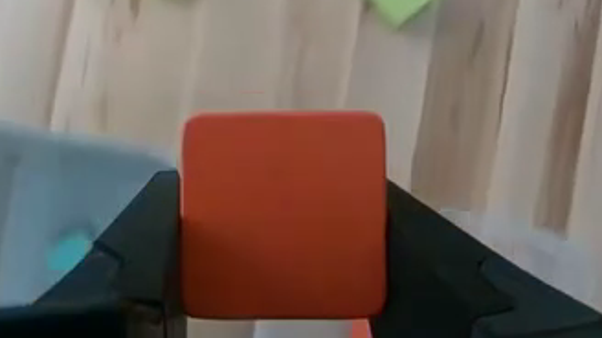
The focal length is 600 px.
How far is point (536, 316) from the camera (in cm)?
6.0
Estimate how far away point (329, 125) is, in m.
0.088
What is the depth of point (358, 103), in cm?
35.1
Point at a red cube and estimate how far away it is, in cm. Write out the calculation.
Location: (283, 214)
Edges: (180, 214), (386, 214)
Size in pixels = 386 - 180 = 206 px
Physical size: about 3.0 cm
Depth = focal length * physical size / size in pixels = 600 * 3.0 / 206 = 8.7 cm
